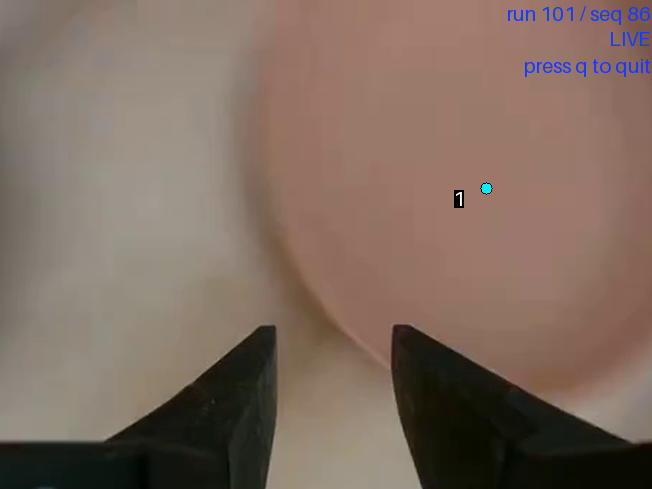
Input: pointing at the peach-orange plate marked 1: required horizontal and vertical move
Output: 2.4 inches right and 0.8 inches up
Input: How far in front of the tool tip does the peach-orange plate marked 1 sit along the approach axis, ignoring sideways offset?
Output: 3.1 inches
